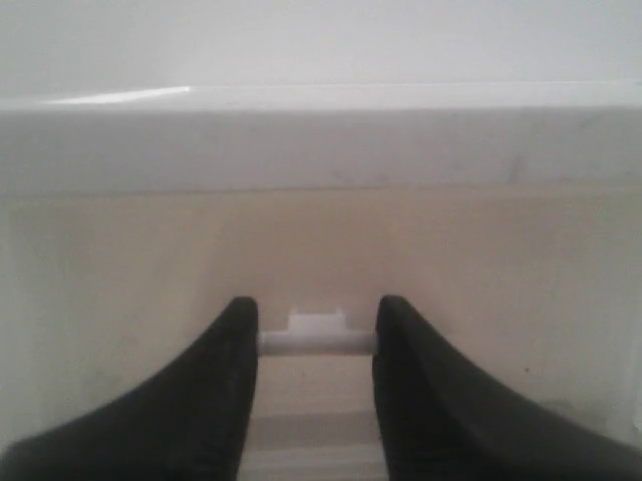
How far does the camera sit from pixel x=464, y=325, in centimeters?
Approx. 13.2 centimeters

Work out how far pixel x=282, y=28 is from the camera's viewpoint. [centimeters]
Approx. 33.2 centimeters

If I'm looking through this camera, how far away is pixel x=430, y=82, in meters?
Approx. 0.348 meters

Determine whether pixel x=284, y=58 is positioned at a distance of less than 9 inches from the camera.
Nope

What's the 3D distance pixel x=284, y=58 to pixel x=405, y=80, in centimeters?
Approx. 8.6 centimeters

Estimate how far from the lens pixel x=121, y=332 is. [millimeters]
Approx. 128 millimeters

